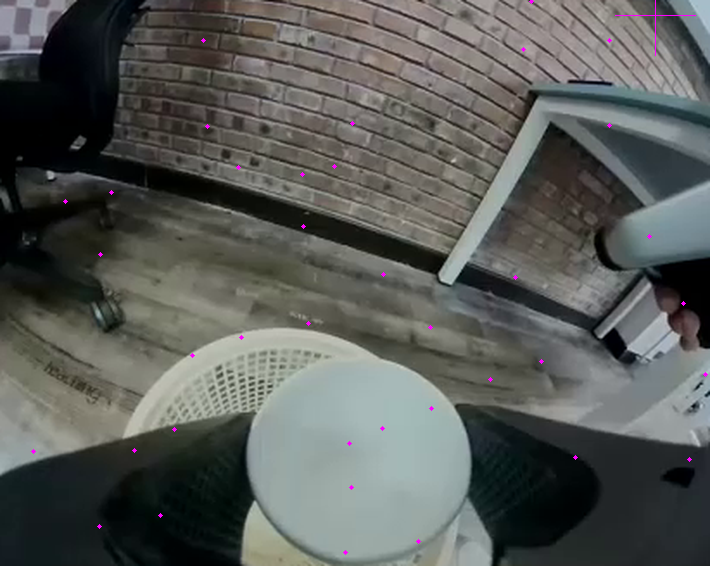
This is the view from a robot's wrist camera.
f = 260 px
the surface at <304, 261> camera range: 31.5 in
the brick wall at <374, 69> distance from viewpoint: 24.2 in
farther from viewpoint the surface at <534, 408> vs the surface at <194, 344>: the surface at <534, 408>
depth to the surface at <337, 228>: 36.0 in
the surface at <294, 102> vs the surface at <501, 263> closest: the surface at <294, 102>
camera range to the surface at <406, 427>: 3.0 in
